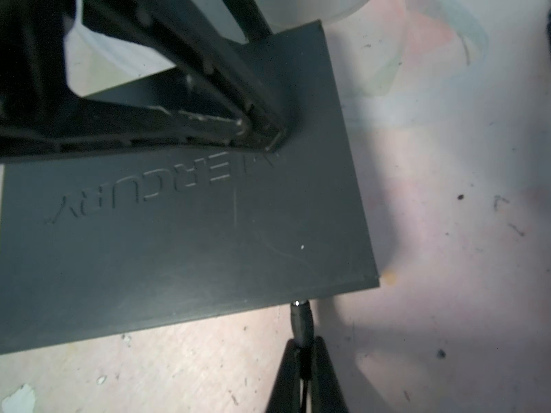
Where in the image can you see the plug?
(300,320)

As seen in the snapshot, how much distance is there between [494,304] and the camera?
0.264 feet

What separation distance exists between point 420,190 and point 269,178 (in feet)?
0.221

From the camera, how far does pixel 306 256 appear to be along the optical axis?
0.084 metres

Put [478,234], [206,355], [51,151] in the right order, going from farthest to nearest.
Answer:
[206,355]
[478,234]
[51,151]

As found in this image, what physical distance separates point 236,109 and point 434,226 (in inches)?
3.57

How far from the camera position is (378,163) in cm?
10.6

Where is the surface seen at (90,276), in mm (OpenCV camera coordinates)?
(-74, 27, 103)

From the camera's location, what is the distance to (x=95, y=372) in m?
0.123

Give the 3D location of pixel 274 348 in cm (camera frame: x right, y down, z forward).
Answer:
(0.0, 5.8, 10.0)

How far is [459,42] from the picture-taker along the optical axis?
10.8cm

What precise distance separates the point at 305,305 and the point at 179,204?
6.4cm

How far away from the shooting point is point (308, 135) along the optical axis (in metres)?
0.096

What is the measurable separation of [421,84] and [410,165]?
0.132 feet

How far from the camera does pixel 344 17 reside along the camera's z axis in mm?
129

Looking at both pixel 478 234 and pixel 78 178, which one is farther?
pixel 78 178

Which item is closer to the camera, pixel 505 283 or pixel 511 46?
pixel 505 283

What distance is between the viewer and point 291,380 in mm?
72

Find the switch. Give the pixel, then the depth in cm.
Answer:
(180, 232), 9.9 cm
